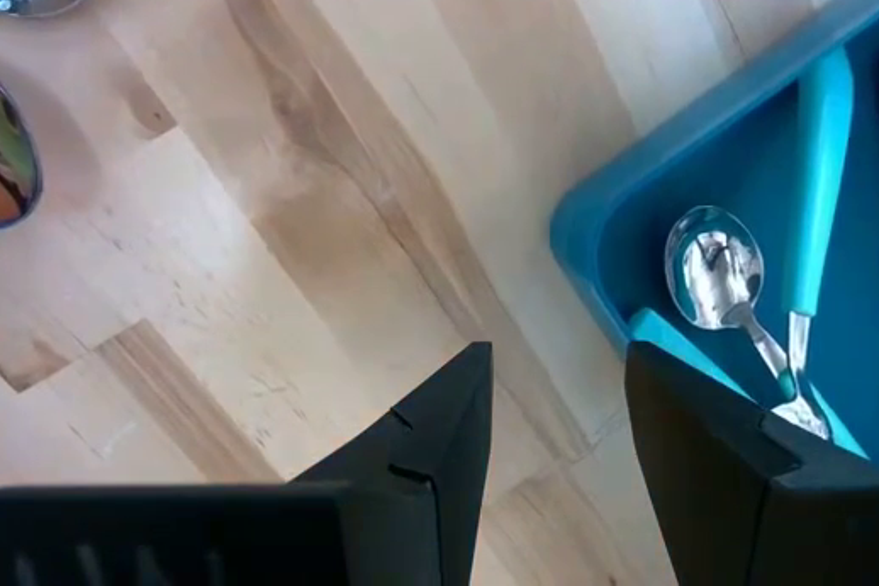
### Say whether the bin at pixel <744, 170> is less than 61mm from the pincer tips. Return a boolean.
False

